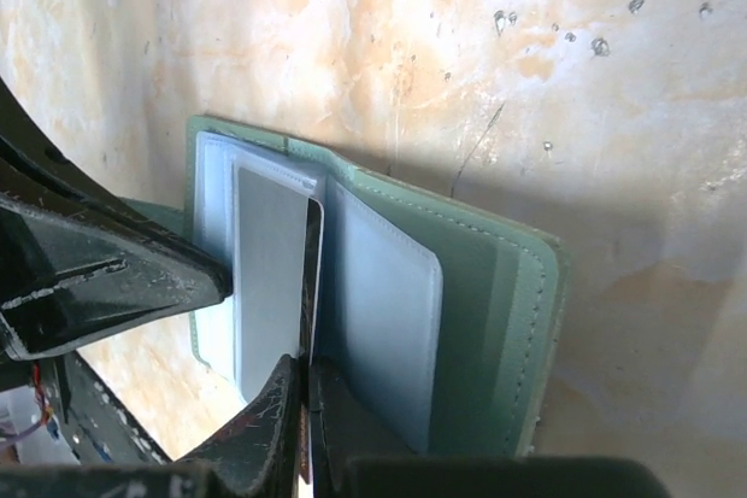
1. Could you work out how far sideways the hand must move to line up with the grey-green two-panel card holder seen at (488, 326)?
right: 3.8 centimetres
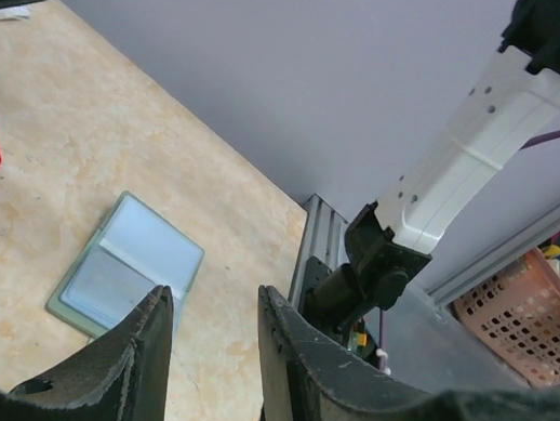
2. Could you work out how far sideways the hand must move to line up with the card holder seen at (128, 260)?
left: 7.7 centimetres
